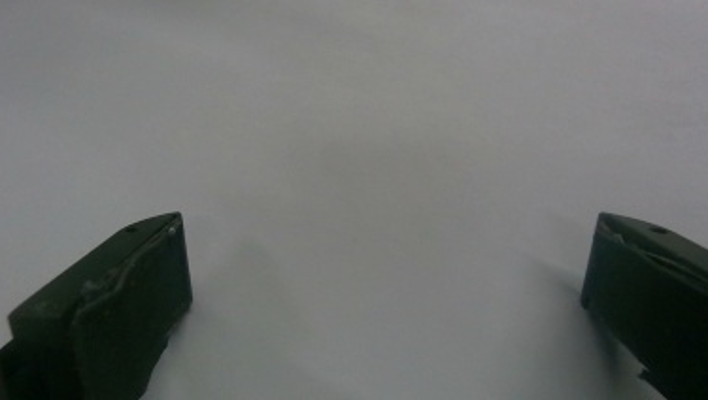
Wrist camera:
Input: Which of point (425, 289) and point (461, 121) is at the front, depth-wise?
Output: Point (425, 289)
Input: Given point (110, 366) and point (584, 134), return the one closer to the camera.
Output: Point (110, 366)
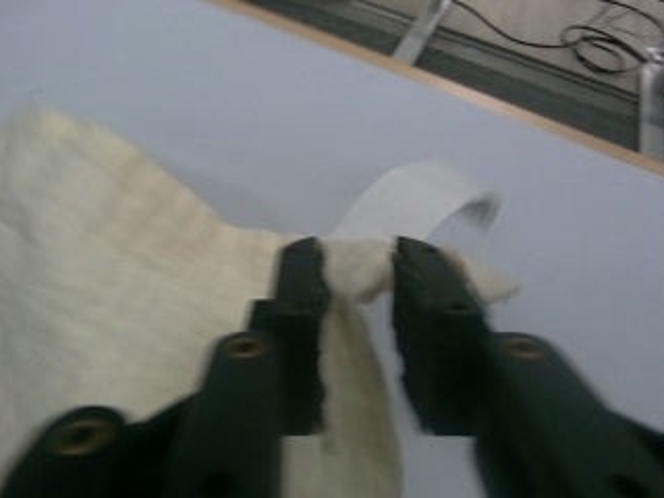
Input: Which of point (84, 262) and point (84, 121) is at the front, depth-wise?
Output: Point (84, 262)
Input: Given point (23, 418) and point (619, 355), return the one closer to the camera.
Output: Point (23, 418)
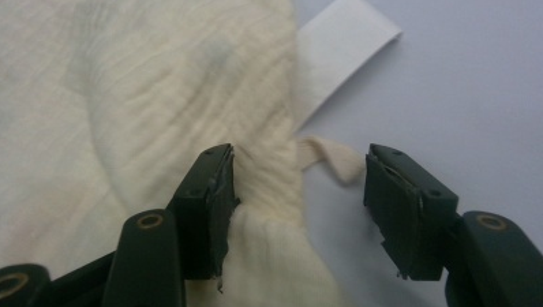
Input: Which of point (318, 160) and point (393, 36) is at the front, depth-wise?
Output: Point (318, 160)
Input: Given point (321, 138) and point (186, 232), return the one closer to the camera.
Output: Point (186, 232)
